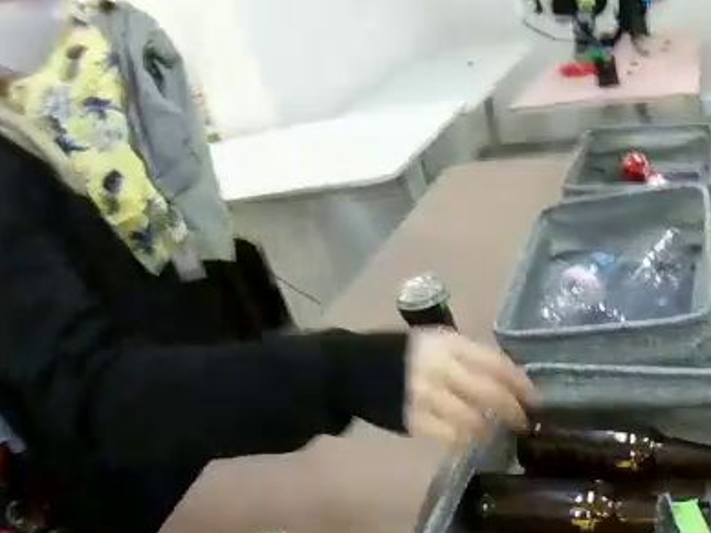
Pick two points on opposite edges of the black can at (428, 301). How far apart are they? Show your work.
Real span ≈ 5.1 cm
Edge pixels: (396, 301), (448, 301)
Span in pixels = 448 - 396 = 52 px
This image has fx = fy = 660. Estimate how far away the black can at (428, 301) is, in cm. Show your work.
Depth = focal length * real span / span in pixels = 660 * 5.1 / 52 = 64.7 cm
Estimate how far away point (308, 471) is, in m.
0.67
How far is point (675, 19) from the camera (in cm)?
296.0
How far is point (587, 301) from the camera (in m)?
0.72
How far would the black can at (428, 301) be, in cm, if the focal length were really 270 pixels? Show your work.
Depth = focal length * real span / span in pixels = 270 * 5.1 / 52 = 26.5 cm
